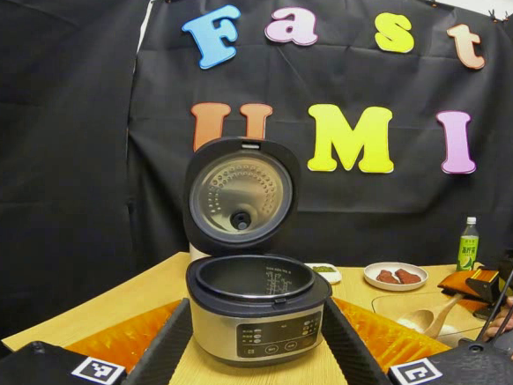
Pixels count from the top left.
Would the rice cooker lead if the rice cooker and the lid got reeled in toward the camera together? Answer: yes
Towing the rice cooker and the lid away from the lens together, is the lid the trailing one? Answer: no
